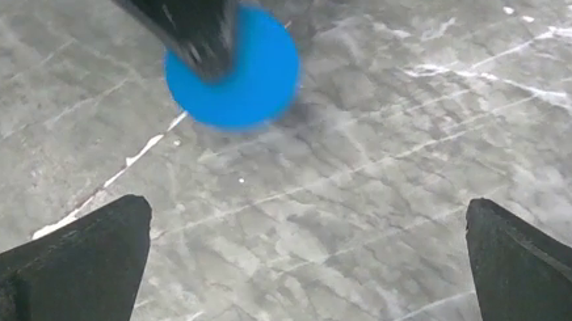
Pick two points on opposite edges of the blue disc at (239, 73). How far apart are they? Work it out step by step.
True size ≈ 4.8 cm
Opposite edges: (185, 109), (292, 40)
Size in pixels = sqrt((292 - 185)^2 + (109 - 40)^2) = 127 px
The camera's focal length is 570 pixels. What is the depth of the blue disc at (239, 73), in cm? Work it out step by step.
Depth = focal length * true size / size in pixels = 570 * 4.8 / 127 = 21.5 cm
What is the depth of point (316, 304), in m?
0.27
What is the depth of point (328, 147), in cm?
28.0
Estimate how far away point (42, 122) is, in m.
0.28
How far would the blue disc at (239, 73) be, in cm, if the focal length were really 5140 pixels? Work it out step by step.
Depth = focal length * true size / size in pixels = 5140 * 4.8 / 127 = 194.3 cm
